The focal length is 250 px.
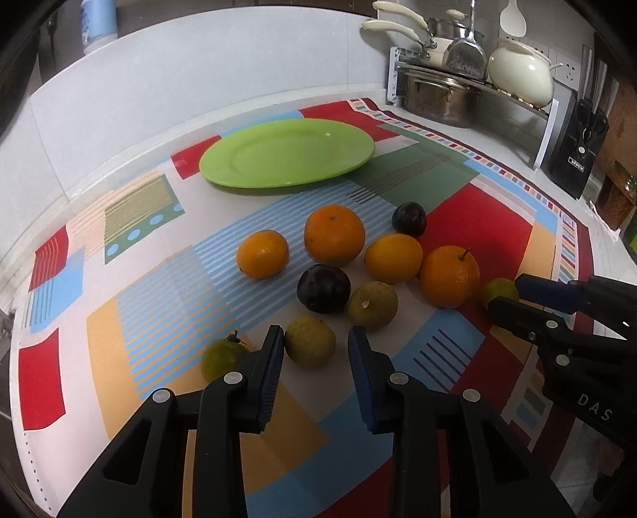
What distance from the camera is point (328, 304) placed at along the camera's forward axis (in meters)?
0.134

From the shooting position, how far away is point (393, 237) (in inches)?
5.88

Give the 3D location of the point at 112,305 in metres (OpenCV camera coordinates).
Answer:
(-0.173, 0.030, 0.154)

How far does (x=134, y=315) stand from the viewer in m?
0.149

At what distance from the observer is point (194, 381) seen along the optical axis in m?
0.120

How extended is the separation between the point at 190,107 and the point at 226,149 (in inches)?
4.63

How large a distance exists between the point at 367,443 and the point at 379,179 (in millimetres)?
242

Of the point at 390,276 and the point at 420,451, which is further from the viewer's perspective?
the point at 390,276

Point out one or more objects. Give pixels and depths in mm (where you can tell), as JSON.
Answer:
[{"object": "green plate", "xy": [286, 153], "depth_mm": 289}, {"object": "black knife block", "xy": [577, 155]}, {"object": "cream kettle", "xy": [521, 72]}]

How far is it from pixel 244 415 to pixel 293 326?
0.060 metres

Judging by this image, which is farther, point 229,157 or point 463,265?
point 229,157

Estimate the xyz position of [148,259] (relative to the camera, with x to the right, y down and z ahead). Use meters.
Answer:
(-0.153, -0.010, 0.185)

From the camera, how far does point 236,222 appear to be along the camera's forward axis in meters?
0.209

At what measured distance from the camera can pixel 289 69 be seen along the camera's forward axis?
13.36 inches

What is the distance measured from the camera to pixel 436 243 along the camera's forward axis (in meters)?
0.184

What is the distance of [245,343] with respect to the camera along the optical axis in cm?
13.7

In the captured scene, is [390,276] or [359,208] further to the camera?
[359,208]

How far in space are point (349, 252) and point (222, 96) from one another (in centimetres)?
36.1
